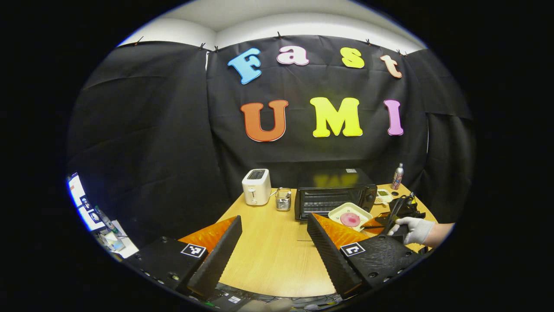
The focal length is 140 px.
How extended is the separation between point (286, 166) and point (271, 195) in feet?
0.747

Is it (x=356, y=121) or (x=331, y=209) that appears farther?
(x=356, y=121)

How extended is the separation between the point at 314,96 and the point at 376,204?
787 millimetres

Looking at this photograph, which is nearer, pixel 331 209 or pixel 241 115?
pixel 331 209

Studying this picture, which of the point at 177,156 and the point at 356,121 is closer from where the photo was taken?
the point at 177,156

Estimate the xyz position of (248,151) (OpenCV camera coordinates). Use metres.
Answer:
(-0.179, -0.054, 0.885)

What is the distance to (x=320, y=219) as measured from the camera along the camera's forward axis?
0.124m

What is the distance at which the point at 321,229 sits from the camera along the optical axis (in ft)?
0.343

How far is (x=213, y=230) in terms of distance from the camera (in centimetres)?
10.2

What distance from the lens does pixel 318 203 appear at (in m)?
0.564

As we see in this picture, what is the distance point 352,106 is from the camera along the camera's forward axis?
73.7 centimetres

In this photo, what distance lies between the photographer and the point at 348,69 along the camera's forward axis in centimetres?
66.1

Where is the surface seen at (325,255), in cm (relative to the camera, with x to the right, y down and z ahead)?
(3.9, 8.7, 7.9)

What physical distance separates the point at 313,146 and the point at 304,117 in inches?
8.33

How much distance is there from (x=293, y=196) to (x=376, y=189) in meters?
0.440

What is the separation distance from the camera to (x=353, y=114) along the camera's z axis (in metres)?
0.748

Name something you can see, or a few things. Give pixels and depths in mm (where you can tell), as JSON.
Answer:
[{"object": "small wire basket", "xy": [283, 199]}, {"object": "black electric oven", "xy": [333, 195]}, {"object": "bottle", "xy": [397, 176]}, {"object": "white toaster", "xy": [256, 193], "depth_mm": 641}, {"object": "wooden table", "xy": [268, 255], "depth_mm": 353}]

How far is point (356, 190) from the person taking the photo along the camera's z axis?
0.434 m
